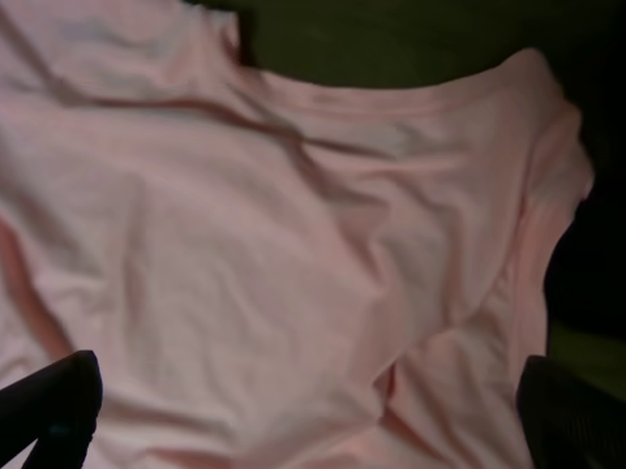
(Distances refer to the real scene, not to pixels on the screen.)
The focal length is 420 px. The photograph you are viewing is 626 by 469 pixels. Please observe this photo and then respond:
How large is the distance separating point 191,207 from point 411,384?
0.649 ft

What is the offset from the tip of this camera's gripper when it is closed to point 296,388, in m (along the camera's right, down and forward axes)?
(-0.010, 0.075, 0.203)

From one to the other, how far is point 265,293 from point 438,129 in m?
0.162

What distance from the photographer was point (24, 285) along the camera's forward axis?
1.085 feet

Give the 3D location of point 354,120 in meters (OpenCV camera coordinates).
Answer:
(0.028, -0.077, 0.285)

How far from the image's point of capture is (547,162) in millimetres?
267

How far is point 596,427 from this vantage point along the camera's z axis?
7.1cm

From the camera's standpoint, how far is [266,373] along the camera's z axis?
302 millimetres

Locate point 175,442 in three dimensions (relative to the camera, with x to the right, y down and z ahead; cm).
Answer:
(-10.3, 15.5, 31.4)

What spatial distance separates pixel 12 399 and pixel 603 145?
0.309 m

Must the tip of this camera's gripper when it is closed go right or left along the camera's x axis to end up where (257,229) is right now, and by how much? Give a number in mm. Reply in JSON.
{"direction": "left", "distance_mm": 38}

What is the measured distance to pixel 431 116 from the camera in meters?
0.277

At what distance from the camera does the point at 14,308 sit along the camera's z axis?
0.333m

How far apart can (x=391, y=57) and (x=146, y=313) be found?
0.828 ft

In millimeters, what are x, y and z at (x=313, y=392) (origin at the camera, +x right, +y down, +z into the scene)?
(0, 111, 296)

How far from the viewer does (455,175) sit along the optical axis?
0.276 m

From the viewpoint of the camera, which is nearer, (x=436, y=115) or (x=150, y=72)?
(x=436, y=115)

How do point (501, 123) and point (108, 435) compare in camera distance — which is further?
point (108, 435)

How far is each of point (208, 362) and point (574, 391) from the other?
0.272m

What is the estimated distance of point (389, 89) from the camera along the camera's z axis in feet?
0.921

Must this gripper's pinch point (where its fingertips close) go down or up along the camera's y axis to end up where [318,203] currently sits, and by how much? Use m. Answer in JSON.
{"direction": "up", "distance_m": 0.055}

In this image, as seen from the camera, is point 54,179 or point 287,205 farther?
point 54,179

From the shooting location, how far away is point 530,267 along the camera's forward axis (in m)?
0.271

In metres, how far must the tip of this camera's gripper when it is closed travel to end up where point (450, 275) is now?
0.206

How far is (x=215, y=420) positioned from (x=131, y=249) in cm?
14.1
